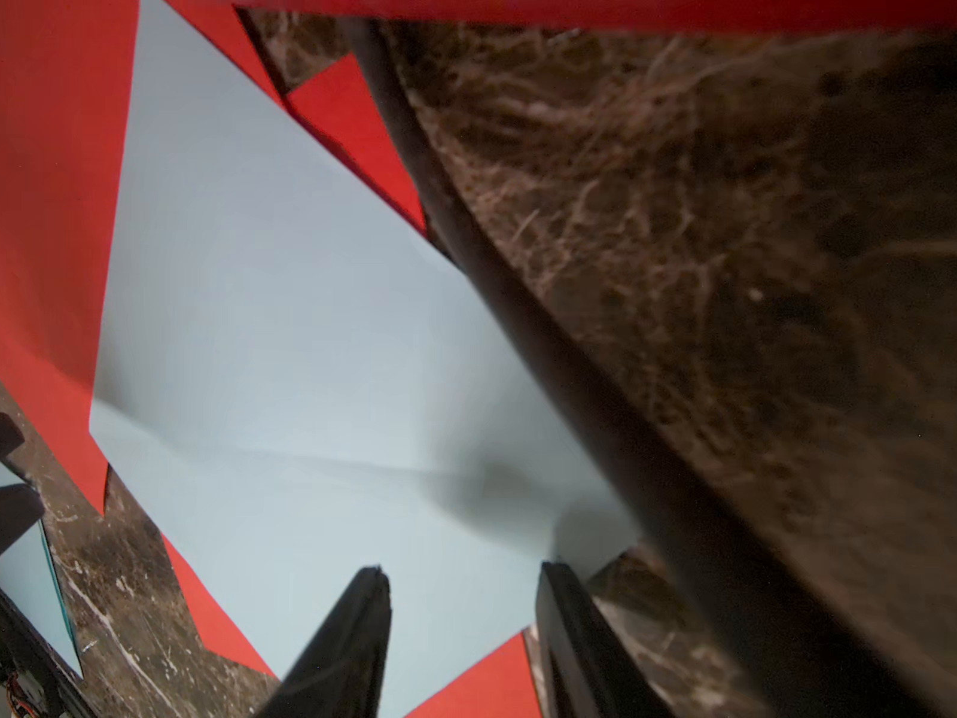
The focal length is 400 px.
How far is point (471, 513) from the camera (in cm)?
10.8
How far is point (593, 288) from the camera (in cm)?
8.1
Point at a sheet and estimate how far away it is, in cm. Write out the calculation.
Position in the image: (328, 427)
Edge pixels: (124, 160), (499, 646)
Size in the image = √((499 − 124)² + (646 − 160)²) = 614 px
Real size ≈ 19.2 cm
Distance = focal length × real size / size in the image = 400 × 19.2 / 614 = 12.5 cm
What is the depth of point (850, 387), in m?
0.067
